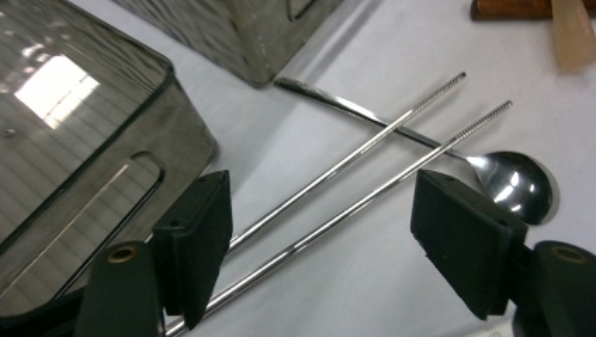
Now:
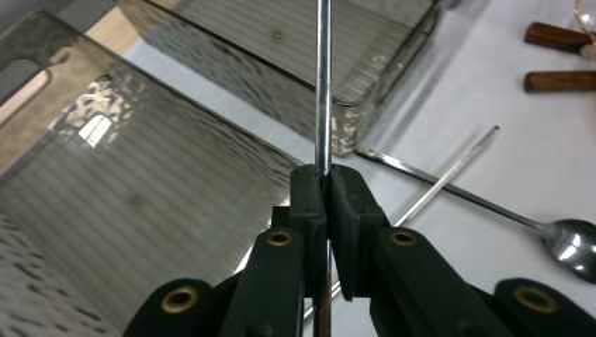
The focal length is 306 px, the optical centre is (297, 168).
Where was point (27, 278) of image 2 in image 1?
out of view
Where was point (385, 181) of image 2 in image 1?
[306, 113]
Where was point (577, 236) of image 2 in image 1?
[511, 170]
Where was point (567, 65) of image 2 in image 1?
out of view
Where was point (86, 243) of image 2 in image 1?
out of view
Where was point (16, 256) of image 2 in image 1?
out of view
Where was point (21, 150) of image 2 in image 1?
out of view
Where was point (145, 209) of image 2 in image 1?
[23, 145]
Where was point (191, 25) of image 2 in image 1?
out of view
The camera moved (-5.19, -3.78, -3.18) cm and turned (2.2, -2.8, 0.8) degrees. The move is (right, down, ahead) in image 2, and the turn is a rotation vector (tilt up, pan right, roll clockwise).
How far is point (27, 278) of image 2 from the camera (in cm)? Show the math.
Match in image 1: out of view, so can't triangulate
Estimated depth ≈ 20.0 cm
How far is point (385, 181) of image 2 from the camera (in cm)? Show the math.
Match in image 1: (306, 113)
Lens distortion: small
With the camera's turn undone = (306, 113) rotated by (-2.2, 2.8, -0.8) degrees = (320, 125)
Parallax in x = 320 - 385 = -65 px
Pixels from centre = 320 - 297 = 23 px
Depth = (focal length × move right - pixels from centre × move ahead) / parallax = (306 × (-5.19) - 23 × (-3.18)) / (-65) = (-1588.14 - (-73.14)) / (-65) = -1515 / (-65) = 23.3 cm
